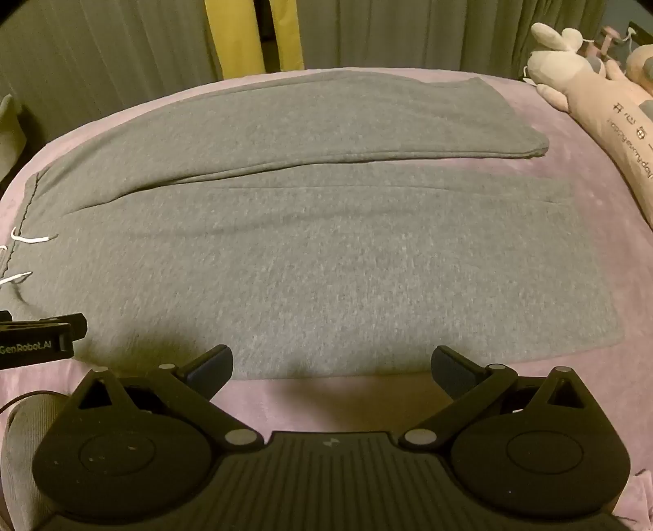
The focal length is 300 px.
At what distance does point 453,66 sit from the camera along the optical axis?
102.0 centimetres

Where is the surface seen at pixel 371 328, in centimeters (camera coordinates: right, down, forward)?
(3.0, 3.8, 24.3)

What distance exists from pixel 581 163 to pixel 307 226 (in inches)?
20.27

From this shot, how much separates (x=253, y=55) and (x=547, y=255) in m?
1.258

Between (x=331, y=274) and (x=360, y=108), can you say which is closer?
(x=331, y=274)

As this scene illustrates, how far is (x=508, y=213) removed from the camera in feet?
0.965

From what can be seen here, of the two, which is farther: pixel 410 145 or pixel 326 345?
pixel 410 145

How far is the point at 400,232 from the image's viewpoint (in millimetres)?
280

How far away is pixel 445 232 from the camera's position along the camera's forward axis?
0.280 m

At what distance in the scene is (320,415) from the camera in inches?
8.51

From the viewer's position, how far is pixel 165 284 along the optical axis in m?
0.268

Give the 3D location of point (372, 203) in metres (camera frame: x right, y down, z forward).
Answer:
(0.038, -0.075, 0.292)

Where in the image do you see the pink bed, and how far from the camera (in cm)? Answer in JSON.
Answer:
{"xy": [591, 195], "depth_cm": 34.1}

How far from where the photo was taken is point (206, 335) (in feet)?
0.807

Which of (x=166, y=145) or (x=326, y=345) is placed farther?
(x=166, y=145)

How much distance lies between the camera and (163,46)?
33.44 inches

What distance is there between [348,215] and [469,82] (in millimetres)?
415

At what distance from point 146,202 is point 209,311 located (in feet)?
0.567
